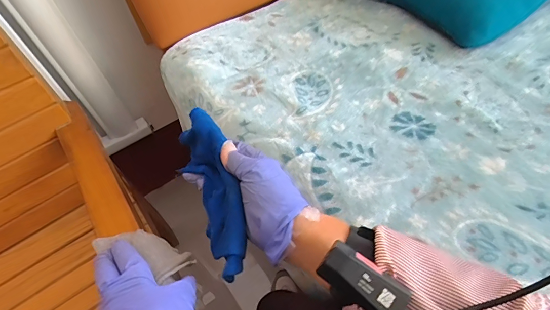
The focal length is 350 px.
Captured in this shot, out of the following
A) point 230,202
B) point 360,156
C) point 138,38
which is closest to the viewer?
point 230,202

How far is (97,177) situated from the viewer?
18.53 inches

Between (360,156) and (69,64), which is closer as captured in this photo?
(360,156)

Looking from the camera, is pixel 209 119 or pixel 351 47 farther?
pixel 351 47

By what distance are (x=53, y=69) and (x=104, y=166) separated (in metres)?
0.320

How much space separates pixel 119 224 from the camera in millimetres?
410

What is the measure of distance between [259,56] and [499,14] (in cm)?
36.7

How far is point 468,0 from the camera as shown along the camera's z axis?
20.25 inches

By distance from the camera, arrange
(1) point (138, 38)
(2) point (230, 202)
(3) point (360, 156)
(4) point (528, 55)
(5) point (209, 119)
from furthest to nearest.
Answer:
1. (1) point (138, 38)
2. (4) point (528, 55)
3. (3) point (360, 156)
4. (5) point (209, 119)
5. (2) point (230, 202)

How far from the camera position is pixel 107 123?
2.654ft

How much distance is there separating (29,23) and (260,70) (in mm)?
404

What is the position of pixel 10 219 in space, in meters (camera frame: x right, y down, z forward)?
(-0.459, 0.112, 0.606)

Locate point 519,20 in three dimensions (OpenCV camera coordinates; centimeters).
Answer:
(37.3, -20.6, 52.8)

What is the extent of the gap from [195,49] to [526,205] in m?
0.524

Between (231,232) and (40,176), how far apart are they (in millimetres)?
442

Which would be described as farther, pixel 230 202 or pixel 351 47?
pixel 351 47

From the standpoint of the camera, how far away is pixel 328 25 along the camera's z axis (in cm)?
61.7

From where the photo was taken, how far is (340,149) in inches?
18.05

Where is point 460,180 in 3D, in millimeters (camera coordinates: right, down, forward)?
(219, 30, 410)

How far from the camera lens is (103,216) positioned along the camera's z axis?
426 millimetres

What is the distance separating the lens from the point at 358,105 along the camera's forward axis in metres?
0.503

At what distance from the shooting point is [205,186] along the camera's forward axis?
396mm

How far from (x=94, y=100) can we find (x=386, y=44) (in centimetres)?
60.3
